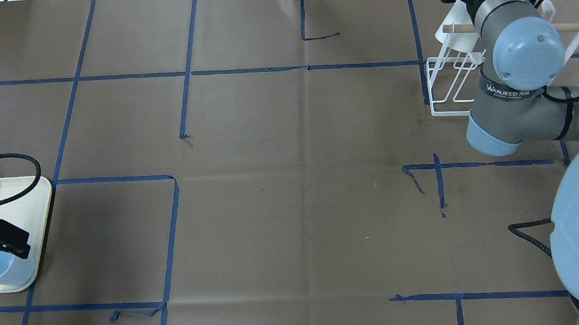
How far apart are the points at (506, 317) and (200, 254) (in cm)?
52.1
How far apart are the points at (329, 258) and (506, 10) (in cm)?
46.3
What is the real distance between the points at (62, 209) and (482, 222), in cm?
76.6
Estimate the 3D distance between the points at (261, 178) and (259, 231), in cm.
10.4
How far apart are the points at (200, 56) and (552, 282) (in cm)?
79.7
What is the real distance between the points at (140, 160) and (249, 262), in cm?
30.0
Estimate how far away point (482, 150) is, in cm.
66.7
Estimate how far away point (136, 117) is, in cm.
95.6
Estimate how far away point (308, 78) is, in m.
0.97
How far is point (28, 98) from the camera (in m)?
0.99
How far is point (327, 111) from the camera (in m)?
0.94
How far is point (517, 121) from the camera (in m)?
0.62
